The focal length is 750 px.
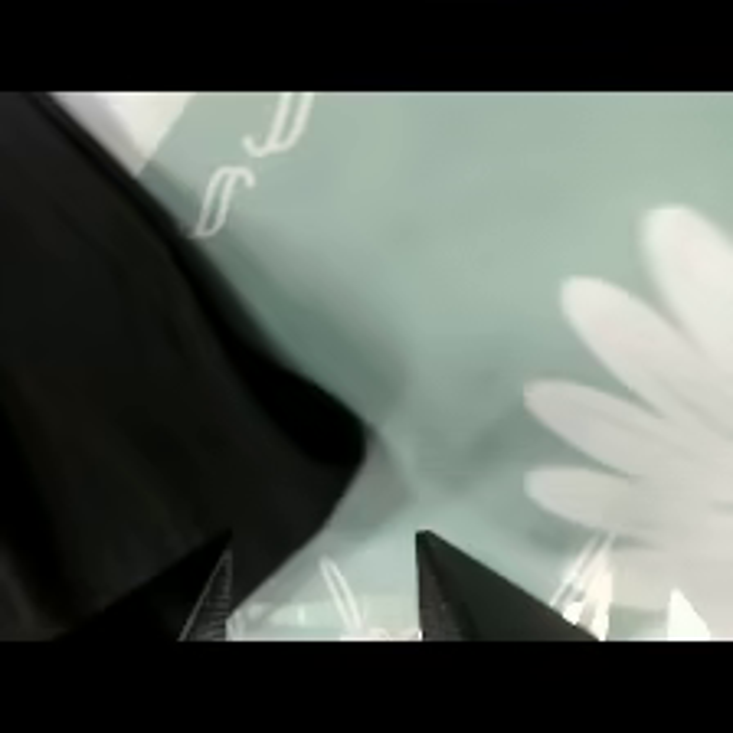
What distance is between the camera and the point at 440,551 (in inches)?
7.02

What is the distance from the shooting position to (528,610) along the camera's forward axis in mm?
143

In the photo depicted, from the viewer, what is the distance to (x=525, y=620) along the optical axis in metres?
0.139

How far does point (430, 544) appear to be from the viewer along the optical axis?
184 millimetres
